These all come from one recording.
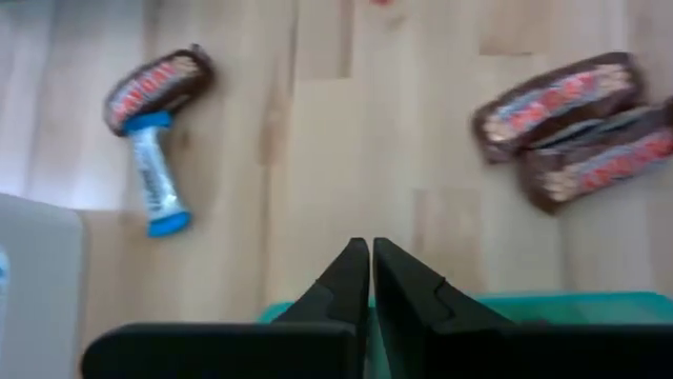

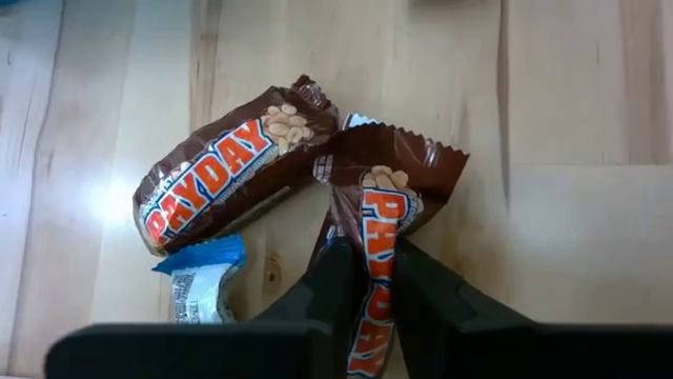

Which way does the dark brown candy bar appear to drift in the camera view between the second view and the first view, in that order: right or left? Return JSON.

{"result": "right"}

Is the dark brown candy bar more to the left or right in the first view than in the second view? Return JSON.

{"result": "right"}

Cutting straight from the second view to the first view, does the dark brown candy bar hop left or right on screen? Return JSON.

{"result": "right"}

